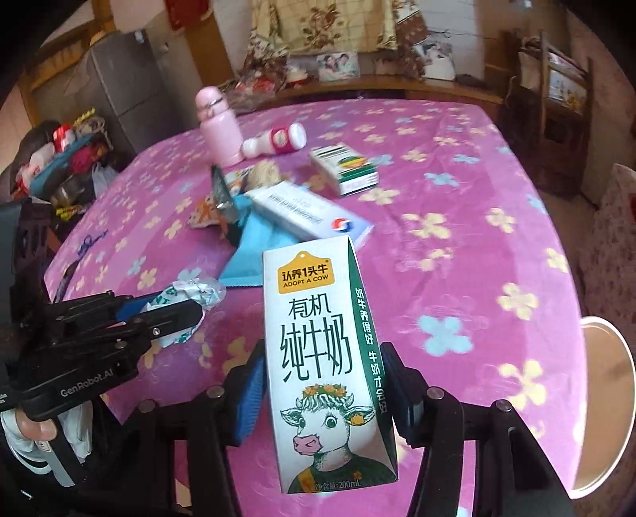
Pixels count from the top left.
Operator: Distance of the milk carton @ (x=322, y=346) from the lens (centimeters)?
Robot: About 9.8 centimeters.
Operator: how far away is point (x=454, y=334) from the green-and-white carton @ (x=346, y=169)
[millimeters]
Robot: Looks like 211 millimeters.
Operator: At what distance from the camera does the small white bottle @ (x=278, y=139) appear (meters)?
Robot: The camera is 0.357 meters from the small white bottle @ (x=278, y=139).
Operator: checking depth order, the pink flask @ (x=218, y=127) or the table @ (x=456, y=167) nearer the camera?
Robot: Pretty sure it's the table.
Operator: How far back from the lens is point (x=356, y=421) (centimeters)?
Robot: 8.2 centimeters from the camera.
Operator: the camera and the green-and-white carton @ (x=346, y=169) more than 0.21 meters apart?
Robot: Yes.
